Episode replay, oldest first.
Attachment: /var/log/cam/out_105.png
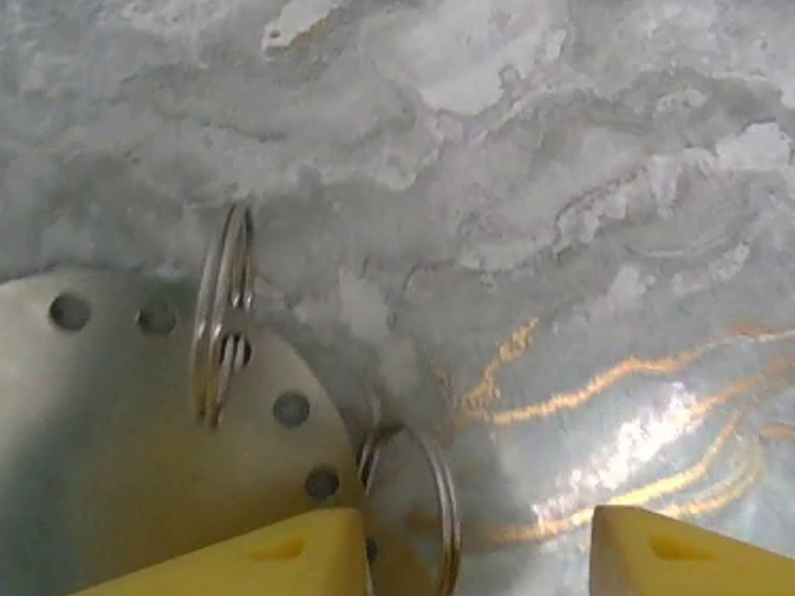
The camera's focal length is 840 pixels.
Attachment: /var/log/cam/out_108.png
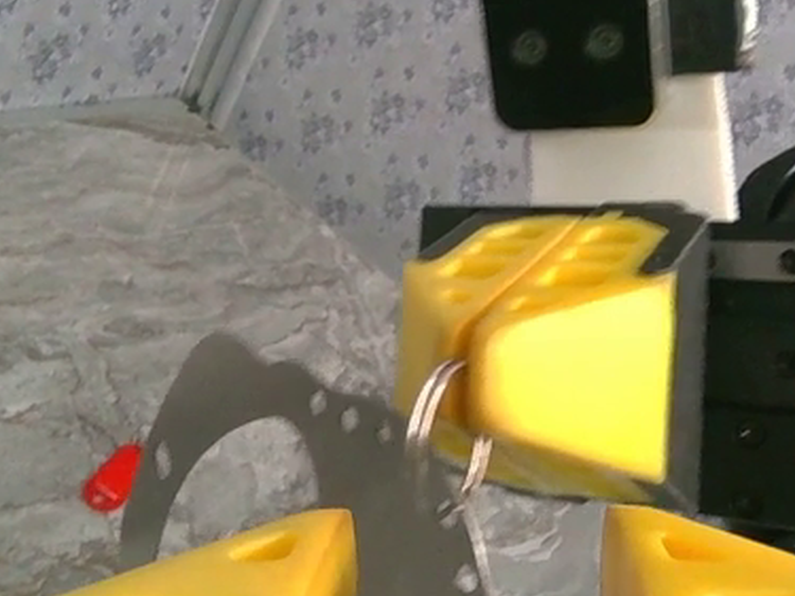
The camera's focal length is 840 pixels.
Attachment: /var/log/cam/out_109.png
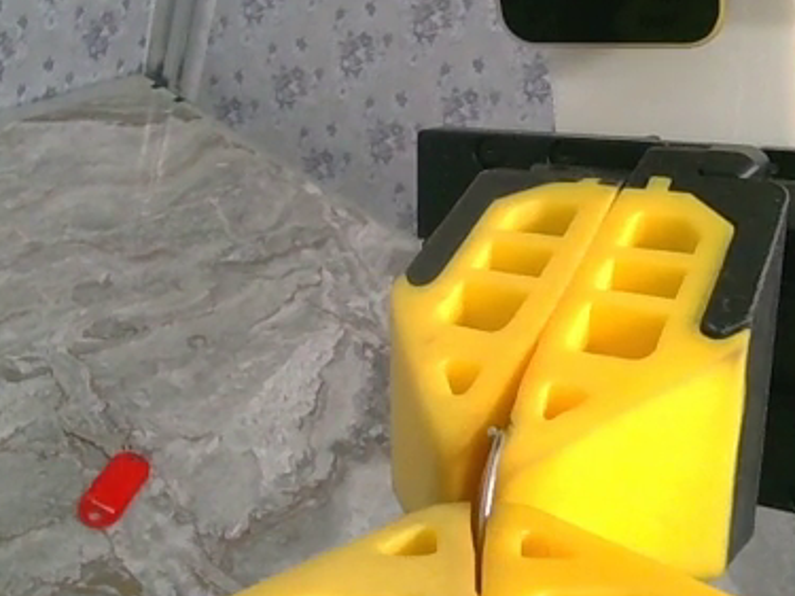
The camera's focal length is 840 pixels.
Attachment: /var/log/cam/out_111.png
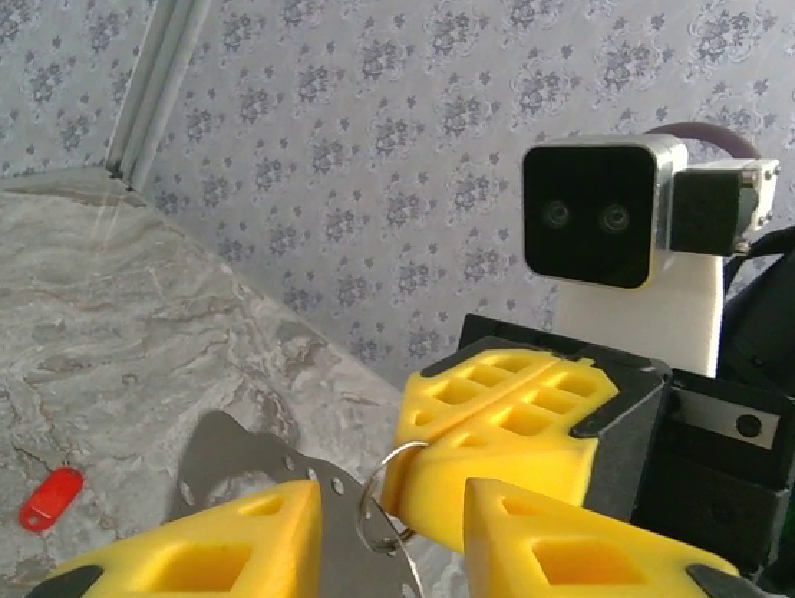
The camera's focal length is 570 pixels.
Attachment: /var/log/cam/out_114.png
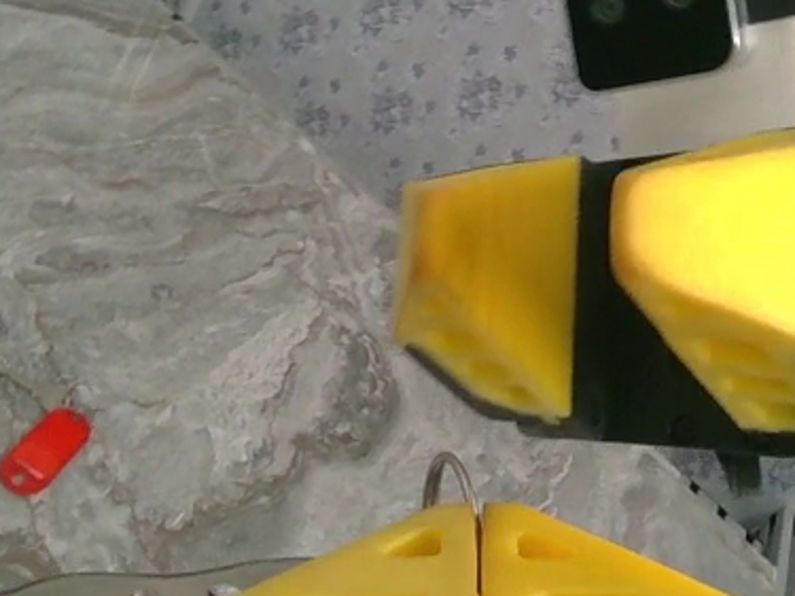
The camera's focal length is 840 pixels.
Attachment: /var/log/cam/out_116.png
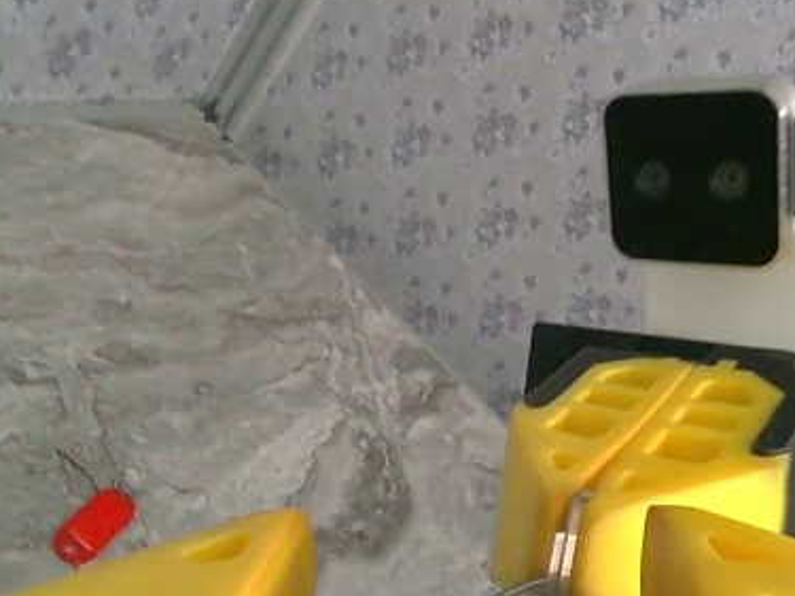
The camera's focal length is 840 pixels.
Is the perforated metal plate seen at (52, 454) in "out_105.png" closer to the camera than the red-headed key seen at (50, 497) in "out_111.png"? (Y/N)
Y
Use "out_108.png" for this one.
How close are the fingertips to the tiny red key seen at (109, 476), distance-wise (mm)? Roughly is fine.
Roughly 409 millimetres
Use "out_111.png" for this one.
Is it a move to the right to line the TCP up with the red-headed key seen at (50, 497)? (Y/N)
N
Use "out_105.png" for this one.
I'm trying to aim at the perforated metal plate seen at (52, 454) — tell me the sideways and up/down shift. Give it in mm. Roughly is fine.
Left by 46 millimetres and up by 12 millimetres
